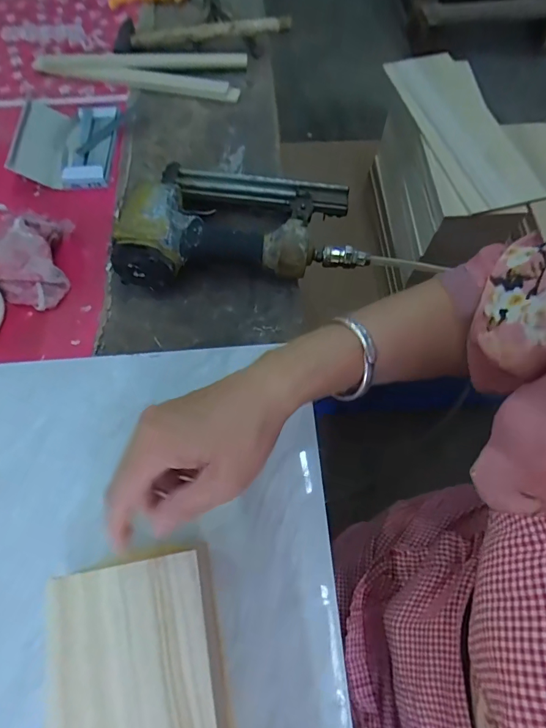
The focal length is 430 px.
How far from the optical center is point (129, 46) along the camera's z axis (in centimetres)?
60.0

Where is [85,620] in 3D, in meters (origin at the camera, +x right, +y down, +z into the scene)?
(-0.122, 0.167, 0.279)

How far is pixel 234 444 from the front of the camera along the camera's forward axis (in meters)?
0.260

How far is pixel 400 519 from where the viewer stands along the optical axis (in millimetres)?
448

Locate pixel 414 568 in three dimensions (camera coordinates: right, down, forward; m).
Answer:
(0.129, 0.186, 0.392)

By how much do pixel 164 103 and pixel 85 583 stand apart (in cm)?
57.4

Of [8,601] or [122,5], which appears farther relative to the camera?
[122,5]

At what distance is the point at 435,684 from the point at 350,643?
0.351 feet

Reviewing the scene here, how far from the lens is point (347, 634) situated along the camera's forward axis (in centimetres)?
41.2

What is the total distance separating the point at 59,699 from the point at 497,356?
1.136 ft

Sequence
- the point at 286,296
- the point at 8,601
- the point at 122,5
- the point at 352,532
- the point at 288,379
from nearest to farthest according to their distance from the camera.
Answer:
1. the point at 288,379
2. the point at 8,601
3. the point at 286,296
4. the point at 352,532
5. the point at 122,5

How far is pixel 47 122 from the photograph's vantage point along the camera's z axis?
1.783 feet

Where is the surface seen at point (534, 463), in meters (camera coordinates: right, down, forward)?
(0.143, 0.054, 0.235)

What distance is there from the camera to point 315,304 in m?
0.808

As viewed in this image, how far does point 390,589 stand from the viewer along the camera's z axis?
15.89 inches

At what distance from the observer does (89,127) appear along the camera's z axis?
1.787ft

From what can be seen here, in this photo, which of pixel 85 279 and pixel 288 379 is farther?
pixel 85 279

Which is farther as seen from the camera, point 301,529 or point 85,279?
point 85,279

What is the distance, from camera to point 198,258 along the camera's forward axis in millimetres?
436

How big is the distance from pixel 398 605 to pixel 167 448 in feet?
0.864

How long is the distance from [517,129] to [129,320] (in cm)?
68.7

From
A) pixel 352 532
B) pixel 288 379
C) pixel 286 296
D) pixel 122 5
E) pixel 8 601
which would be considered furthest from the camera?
pixel 122 5

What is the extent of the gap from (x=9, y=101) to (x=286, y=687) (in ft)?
2.454
